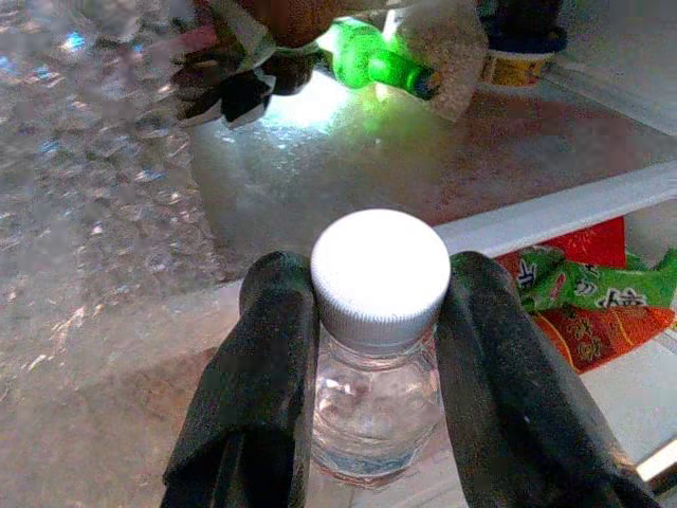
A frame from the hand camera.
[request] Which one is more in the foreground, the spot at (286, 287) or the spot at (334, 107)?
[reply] spot at (286, 287)
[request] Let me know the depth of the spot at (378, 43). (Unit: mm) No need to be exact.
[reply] 424
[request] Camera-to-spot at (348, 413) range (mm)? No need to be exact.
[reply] 115
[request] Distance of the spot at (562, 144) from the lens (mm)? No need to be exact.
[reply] 377
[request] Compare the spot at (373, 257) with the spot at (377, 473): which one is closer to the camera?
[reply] spot at (373, 257)
